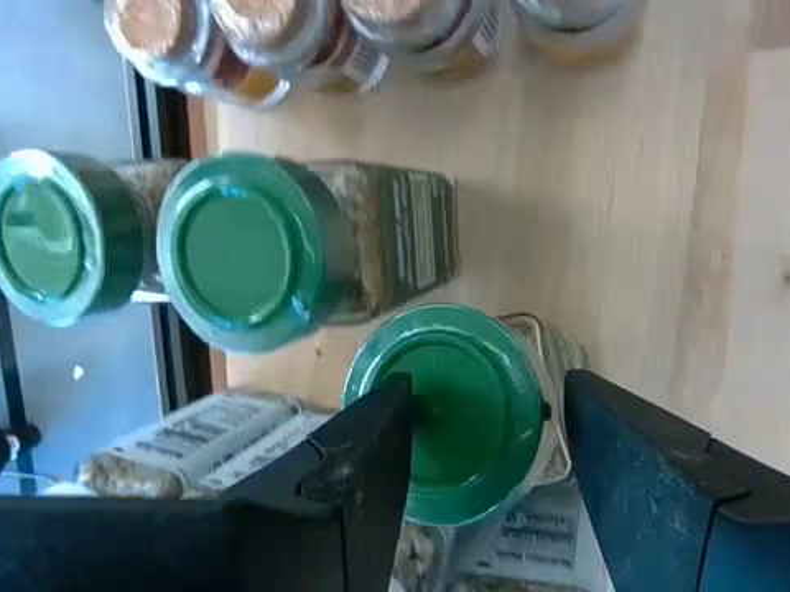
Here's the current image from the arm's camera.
To narrow the gap between the cap seen at [441, 342] and the green-capped cylindrical spice jar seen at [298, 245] by nudging only the green-capped cylindrical spice jar, which side of the green-capped cylindrical spice jar do you touch, right or left, in the camera's view?
left
Measuring each object's horizontal distance from the right edge of the image, which is closer, the green-capped cylindrical spice jar or the cap seen at [441, 342]?
the cap
Sorting the green-capped cylindrical spice jar and the cap seen at [441, 342] by pixel row counted from the top, smallest first, which ends up first in the list: the cap seen at [441, 342] or the green-capped cylindrical spice jar?
the green-capped cylindrical spice jar
